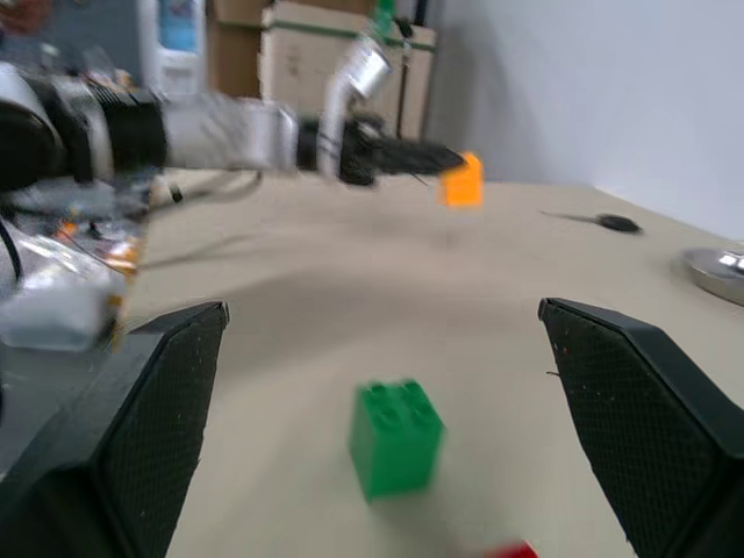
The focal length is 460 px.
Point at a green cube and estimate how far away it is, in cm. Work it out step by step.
Position in the image: (396, 424)
Opposite edges: (385, 384), (407, 491)
Apparent size = sqrt((407 - 385)^2 + (491 - 384)^2) = 109 px
Physical size ≈ 4.8 cm
Depth = focal length * physical size / apparent size = 460 * 4.8 / 109 = 20.3 cm
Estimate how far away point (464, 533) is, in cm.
18.8
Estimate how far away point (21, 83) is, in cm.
26.4
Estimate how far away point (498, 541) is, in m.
0.18
